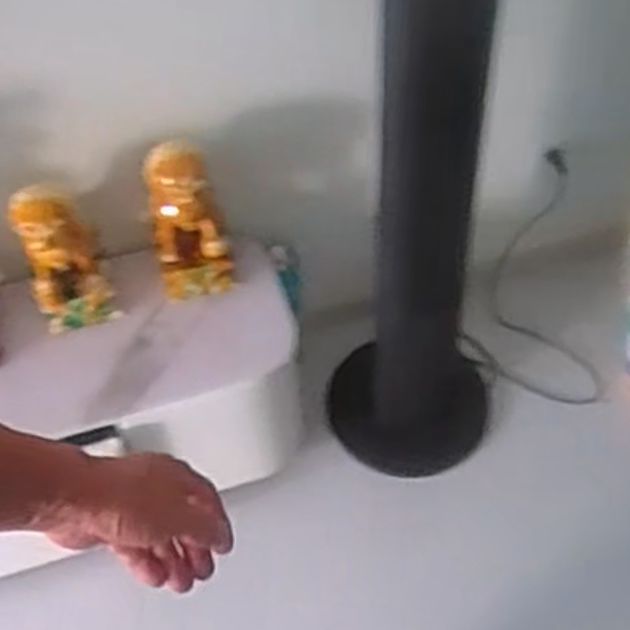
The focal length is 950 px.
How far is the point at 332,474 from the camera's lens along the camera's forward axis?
66.23 inches

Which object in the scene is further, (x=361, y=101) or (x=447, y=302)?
(x=447, y=302)

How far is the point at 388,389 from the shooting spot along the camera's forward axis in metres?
1.699

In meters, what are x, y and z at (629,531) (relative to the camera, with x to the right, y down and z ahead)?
(0.525, 0.362, 1.591)

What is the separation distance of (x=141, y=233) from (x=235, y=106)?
0.882 ft

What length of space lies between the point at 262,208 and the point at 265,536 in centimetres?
55.0

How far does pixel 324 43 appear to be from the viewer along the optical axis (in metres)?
1.220

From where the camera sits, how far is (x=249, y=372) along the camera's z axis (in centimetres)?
141.6

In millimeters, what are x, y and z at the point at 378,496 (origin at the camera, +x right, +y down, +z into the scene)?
(111, 316, 1665)

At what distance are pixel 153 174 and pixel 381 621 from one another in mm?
791

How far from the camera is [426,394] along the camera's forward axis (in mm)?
1687

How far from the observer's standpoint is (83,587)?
1.526m

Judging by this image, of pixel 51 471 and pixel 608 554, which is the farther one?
pixel 608 554

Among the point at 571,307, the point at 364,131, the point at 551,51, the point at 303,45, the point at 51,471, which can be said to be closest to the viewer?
the point at 51,471

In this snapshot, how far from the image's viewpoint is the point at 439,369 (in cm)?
167.2

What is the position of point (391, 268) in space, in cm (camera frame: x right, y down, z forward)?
(13.2, -8.0, 163.4)

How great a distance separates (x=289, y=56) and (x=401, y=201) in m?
0.368

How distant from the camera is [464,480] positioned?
1.673 m

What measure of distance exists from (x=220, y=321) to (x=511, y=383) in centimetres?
60.9

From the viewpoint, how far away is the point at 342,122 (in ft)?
4.546

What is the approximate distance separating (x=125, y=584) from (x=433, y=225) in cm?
75.7

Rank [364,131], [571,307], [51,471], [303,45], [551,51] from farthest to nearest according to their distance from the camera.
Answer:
[571,307] > [551,51] > [364,131] > [303,45] > [51,471]

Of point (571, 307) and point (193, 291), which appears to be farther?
point (571, 307)
